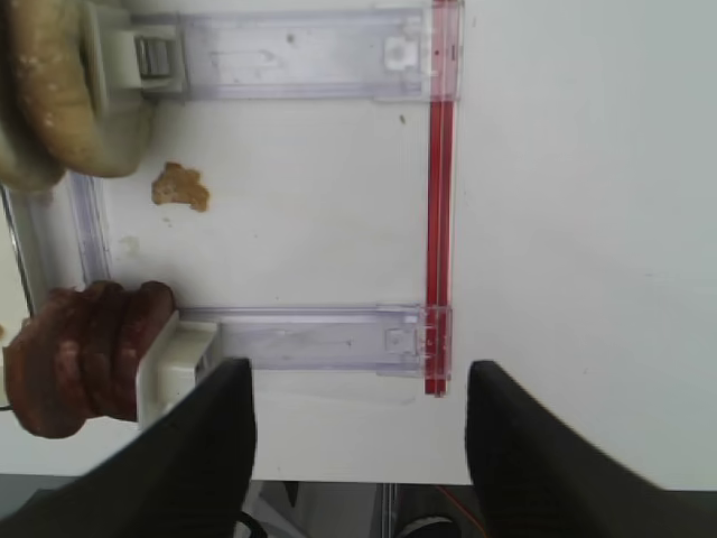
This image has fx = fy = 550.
How far forward along the tool axis does the meat patties located at (78,356) sit relative to the gripper's fingertips?
=> 0.089 m.
Is the meat patties located at (78,356) left or right of the robot hand?
=> Left.
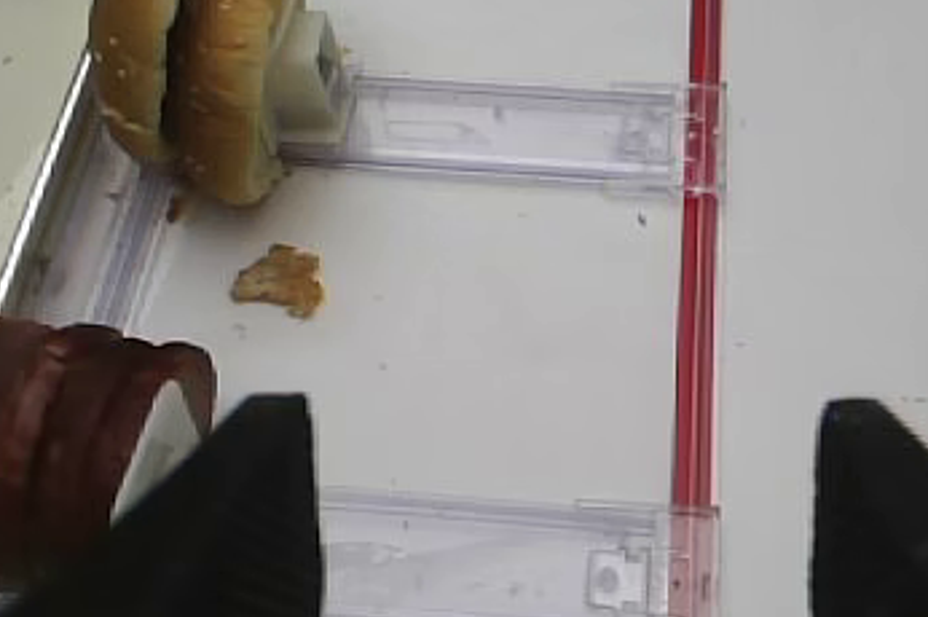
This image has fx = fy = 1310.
How far forward along the tool axis does the meat patties located at (38,441) sit relative to the gripper's fingertips?
=> 0.144 m.
Is the meat patties located at (38,441) left or right of the robot hand?
=> Left.
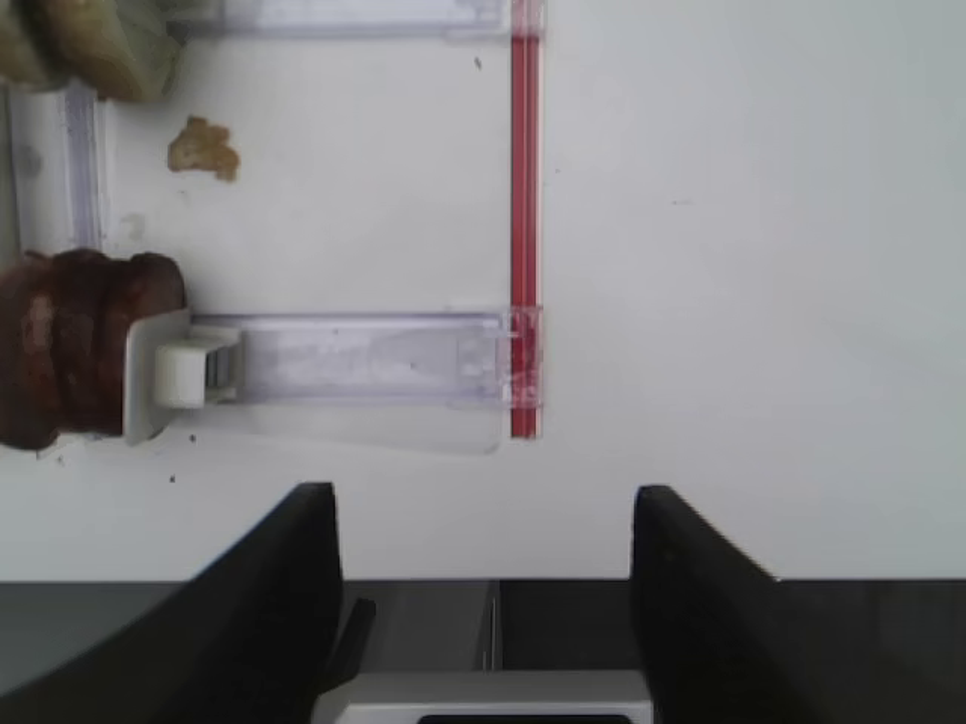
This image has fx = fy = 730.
How far forward along the tool axis does the patties located at (74,371) sit relative to the gripper's fingertips?
=> 0.110 m.
Is the patties located at (74,371) left or right of the robot hand?
=> Left.
